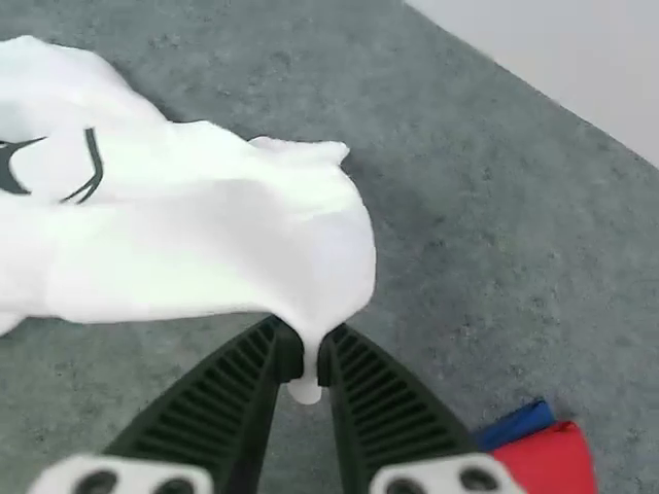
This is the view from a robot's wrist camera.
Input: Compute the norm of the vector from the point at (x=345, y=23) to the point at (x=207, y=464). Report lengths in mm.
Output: 345
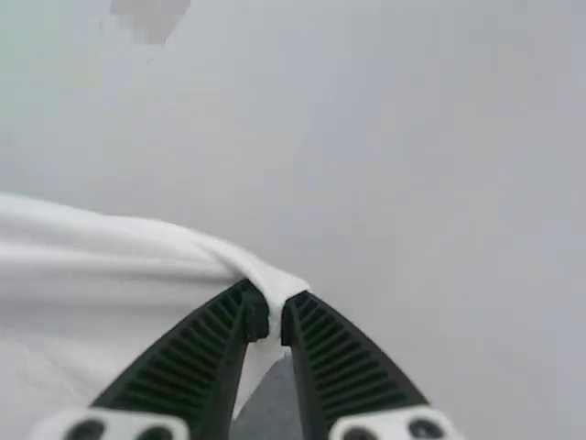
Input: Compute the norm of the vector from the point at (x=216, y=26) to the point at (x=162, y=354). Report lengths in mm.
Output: 326
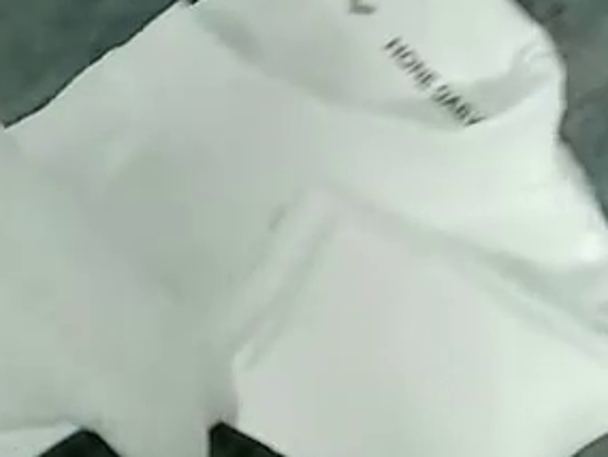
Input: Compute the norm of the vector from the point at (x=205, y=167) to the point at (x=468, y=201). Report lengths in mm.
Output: 58
